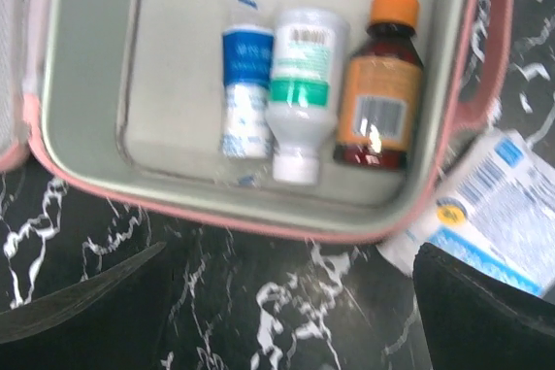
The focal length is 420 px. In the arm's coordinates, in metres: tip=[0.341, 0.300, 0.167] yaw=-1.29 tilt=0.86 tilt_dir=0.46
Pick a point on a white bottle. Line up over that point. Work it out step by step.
White bottle: at (312, 29)
Where the gripper would land: (305, 229)
Error right in the image ≈ -0.001 m
Error up in the image ≈ 0.111 m
Image right, in the arm's axes = (cos(yaw), sin(yaw)) = (cos(-1.29), sin(-1.29)) = (0.277, -0.961)
Image up, in the arm's axes = (-sin(yaw), cos(yaw)) = (0.961, 0.277)
Move = error right · image right + error up · image up = -0.001 · (0.277, -0.961) + 0.111 · (0.961, 0.277) = (0.106, 0.032) m
Goal = tip + move = (0.341, 0.300) + (0.106, 0.032) = (0.447, 0.332) m
Distance to move = √(0.106² + 0.032²) = 0.111 m
Already lined up (within 0.02 m)? 0.111 ≥ 0.02, so no
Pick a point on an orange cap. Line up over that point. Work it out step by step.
Orange cap: at (395, 7)
Where the gripper would land: (305, 229)
Error right in the image ≈ 0.045 m
Error up in the image ≈ 0.123 m
Image right, in the arm's axes = (cos(yaw), sin(yaw)) = (cos(-1.29), sin(-1.29)) = (0.277, -0.961)
Image up, in the arm's axes = (-sin(yaw), cos(yaw)) = (0.961, 0.277)
Move = error right · image right + error up · image up = 0.045 · (0.277, -0.961) + 0.123 · (0.961, 0.277) = (0.131, -0.009) m
Goal = tip + move = (0.341, 0.300) + (0.131, -0.009) = (0.472, 0.291) m
Distance to move = √(0.131² + (-0.009)²) = 0.131 m
Already lined up (within 0.02 m)? 0.131 ≥ 0.02, so no
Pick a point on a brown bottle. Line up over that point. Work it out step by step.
Brown bottle: at (383, 75)
Where the gripper would land: (305, 229)
Error right in the image ≈ 0.039 m
Error up in the image ≈ 0.084 m
Image right, in the arm's axes = (cos(yaw), sin(yaw)) = (cos(-1.29), sin(-1.29)) = (0.277, -0.961)
Image up, in the arm's axes = (-sin(yaw), cos(yaw)) = (0.961, 0.277)
Move = error right · image right + error up · image up = 0.039 · (0.277, -0.961) + 0.084 · (0.961, 0.277) = (0.092, -0.014) m
Goal = tip + move = (0.341, 0.300) + (0.092, -0.014) = (0.433, 0.286) m
Distance to move = √(0.092² + (-0.014)²) = 0.093 m
Already lined up (within 0.02 m)? 0.093 ≥ 0.02, so no
